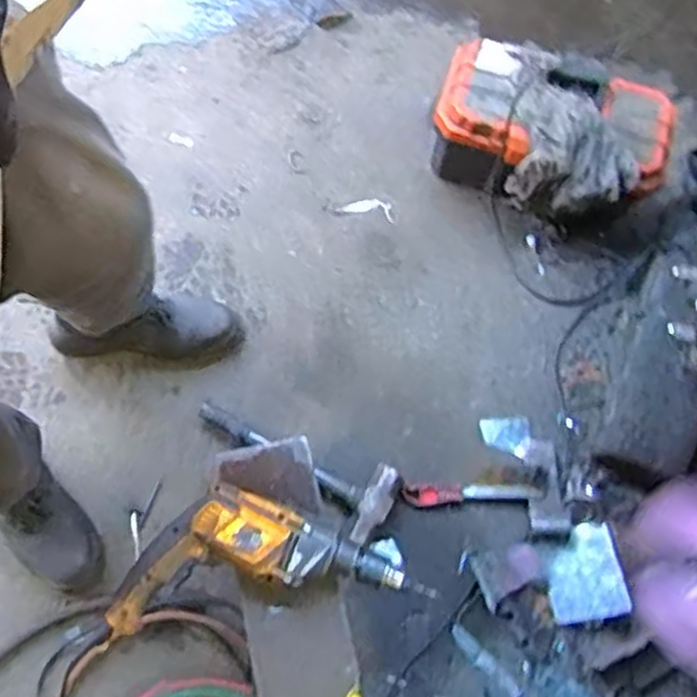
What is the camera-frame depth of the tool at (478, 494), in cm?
123.3
